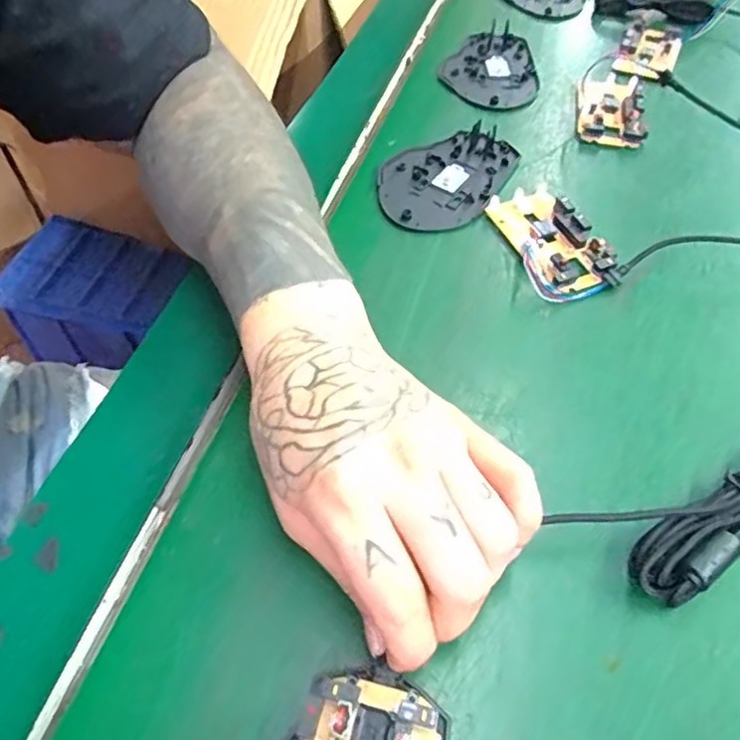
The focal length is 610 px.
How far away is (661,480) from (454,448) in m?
0.123

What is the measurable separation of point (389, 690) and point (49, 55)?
311mm

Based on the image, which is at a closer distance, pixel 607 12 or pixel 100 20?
pixel 100 20

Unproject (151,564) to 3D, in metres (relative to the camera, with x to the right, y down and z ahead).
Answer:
(-0.088, 0.079, 0.248)

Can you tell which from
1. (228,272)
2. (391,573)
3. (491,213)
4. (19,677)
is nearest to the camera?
(391,573)

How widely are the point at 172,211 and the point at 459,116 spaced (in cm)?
23.2

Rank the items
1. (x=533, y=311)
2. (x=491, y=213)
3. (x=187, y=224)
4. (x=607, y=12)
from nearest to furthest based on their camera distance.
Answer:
(x=187, y=224), (x=533, y=311), (x=491, y=213), (x=607, y=12)

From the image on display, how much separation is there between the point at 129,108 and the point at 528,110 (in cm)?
27.9

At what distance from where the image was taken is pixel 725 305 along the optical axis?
34.6 cm

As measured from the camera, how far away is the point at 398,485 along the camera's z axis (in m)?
0.199

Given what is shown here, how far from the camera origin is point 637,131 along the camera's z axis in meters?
0.425

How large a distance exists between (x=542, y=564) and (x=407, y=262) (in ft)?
0.602

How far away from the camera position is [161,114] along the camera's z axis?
0.318 m

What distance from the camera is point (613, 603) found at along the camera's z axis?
9.55 inches

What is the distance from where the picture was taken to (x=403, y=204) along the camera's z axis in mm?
382

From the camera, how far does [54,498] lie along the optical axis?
25.8cm

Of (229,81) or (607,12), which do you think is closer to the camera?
(229,81)

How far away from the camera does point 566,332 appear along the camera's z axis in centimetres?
32.8

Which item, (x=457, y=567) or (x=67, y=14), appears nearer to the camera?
(x=457, y=567)

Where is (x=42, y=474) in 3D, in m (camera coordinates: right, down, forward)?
(-0.220, 0.071, 0.412)

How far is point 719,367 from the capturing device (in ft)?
1.041

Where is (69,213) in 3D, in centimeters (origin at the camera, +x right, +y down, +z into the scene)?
(-45.4, -23.6, 92.4)

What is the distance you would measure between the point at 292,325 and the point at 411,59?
1.181 ft
